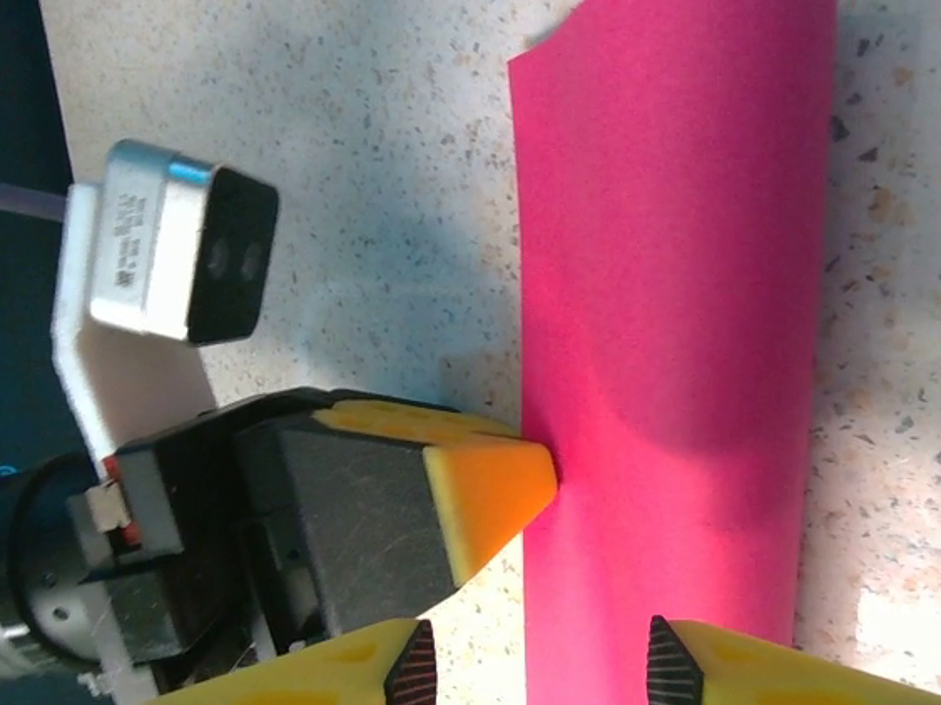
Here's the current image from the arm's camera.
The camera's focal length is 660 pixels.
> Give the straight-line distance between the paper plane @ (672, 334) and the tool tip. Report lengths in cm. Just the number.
6.3
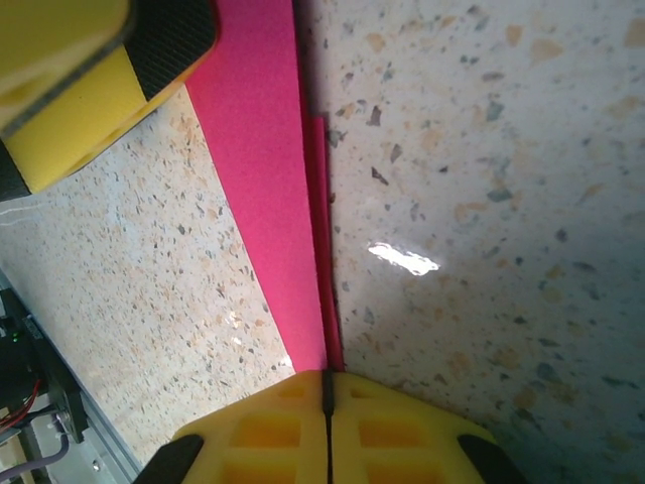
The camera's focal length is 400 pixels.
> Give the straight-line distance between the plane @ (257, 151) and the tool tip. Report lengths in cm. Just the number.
5.8
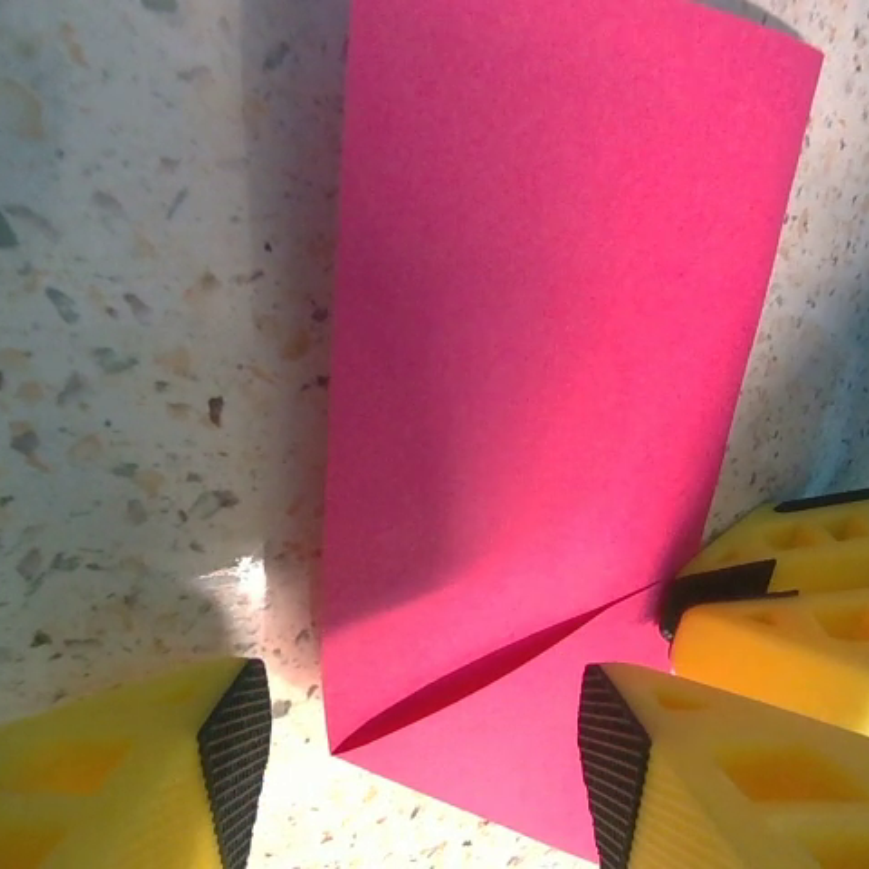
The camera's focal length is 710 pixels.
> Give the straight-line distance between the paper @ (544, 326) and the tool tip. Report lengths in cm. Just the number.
5.5
